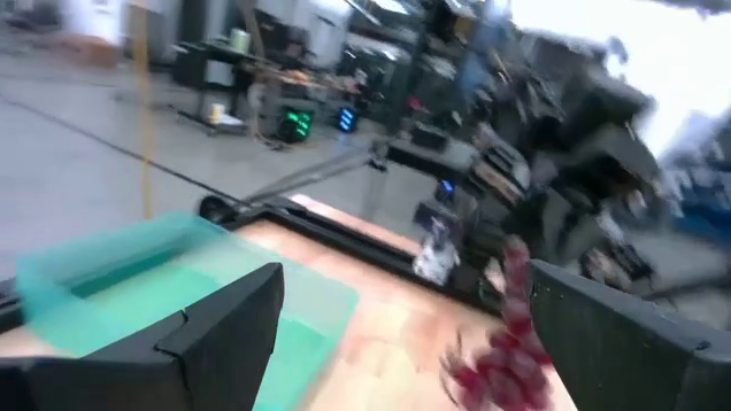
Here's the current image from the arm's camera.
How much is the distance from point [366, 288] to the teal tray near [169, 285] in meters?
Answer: 0.26
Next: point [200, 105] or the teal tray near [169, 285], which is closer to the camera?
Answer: teal tray near [169, 285]
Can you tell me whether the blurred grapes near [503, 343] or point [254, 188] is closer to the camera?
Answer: blurred grapes near [503, 343]
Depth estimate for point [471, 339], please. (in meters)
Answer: 0.51
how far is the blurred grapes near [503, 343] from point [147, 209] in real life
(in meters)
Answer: 2.53
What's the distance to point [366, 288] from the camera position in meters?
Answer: 0.56
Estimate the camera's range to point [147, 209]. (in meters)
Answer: 2.35
